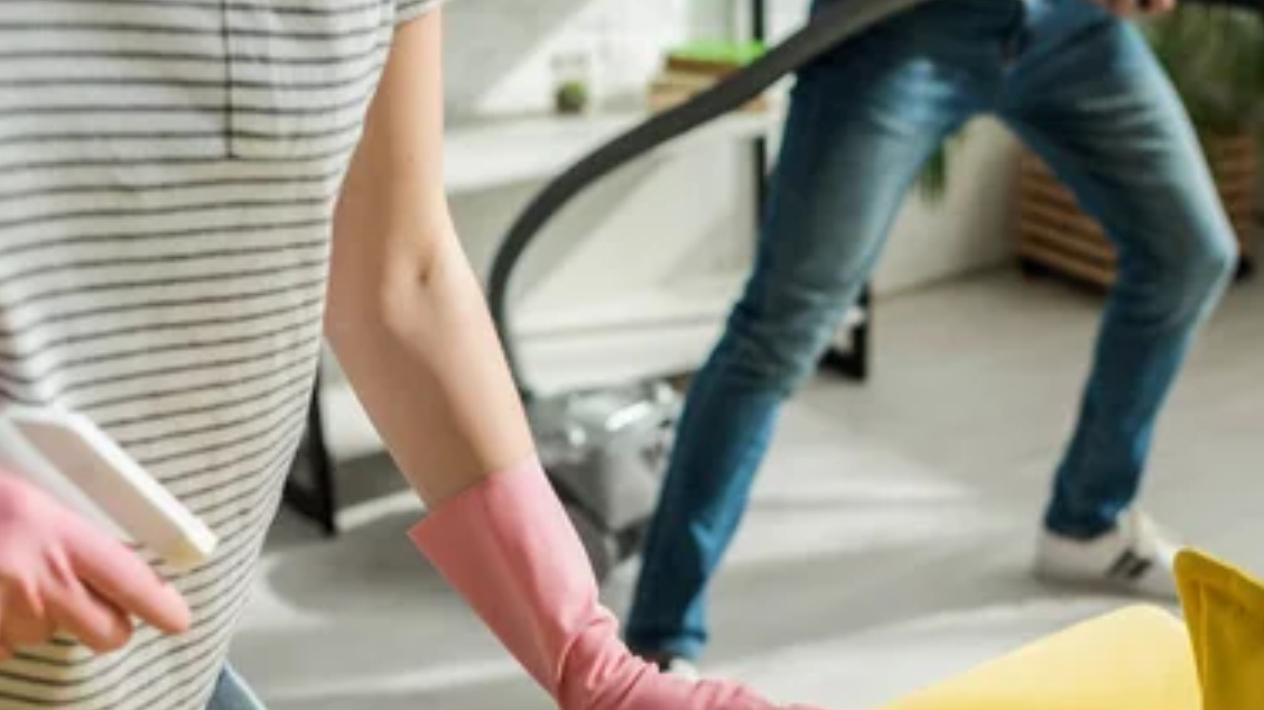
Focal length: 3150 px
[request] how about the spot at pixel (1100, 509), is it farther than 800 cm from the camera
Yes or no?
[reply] no
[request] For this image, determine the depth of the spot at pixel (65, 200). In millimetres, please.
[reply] 1671
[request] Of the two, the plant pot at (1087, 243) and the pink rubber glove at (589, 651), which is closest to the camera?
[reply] pink rubber glove
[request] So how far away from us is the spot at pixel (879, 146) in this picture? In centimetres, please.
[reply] 301.2
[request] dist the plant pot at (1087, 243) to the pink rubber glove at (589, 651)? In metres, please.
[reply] 2.530
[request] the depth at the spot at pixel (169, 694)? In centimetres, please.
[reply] 185.3
